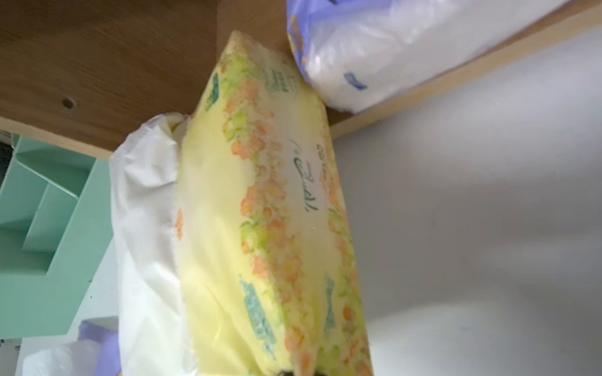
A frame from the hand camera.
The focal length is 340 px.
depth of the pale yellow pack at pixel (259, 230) Roughly 0.095 m.
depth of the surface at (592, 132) Roughly 0.116 m.
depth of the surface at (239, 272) Roughly 0.095 m.
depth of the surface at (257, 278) Roughly 0.091 m.
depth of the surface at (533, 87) Roughly 0.130 m.
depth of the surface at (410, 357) Roughly 0.139 m.
